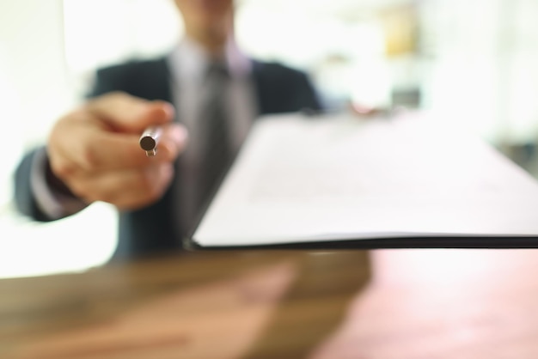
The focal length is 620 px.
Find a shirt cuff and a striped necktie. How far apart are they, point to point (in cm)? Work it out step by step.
Shirt cuff: at (48, 193), depth ≈ 63.8 cm
Striped necktie: at (214, 133), depth ≈ 117.1 cm
Offset across the image ≈ 16.1 cm
Depth offset = 117.1 - 63.8 = 53.3 cm
Distance = sqrt(offset across the image^2 + depth offset^2) = sqrt(16.1^2 + 53.3^2) = 55.7 cm
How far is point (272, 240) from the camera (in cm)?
47.4
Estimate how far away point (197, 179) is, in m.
1.15
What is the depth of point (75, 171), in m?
0.59
